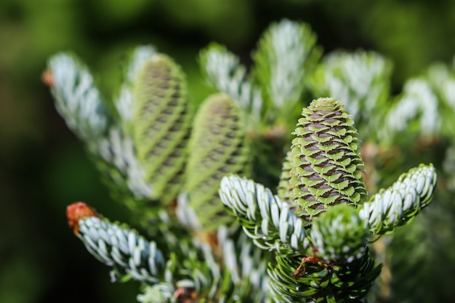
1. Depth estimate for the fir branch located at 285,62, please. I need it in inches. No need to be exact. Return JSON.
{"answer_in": 16}
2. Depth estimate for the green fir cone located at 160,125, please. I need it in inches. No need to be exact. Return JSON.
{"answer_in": 14}
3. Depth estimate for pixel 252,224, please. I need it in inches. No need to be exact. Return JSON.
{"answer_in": 11}
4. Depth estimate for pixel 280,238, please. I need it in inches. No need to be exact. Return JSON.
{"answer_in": 10}
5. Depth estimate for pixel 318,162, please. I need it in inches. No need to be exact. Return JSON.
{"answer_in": 11}
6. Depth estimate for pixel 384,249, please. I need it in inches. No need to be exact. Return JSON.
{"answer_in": 14}
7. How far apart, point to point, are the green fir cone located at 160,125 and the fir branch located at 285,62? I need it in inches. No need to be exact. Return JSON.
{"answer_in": 3}
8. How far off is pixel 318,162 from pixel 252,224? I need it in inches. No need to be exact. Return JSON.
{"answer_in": 1}
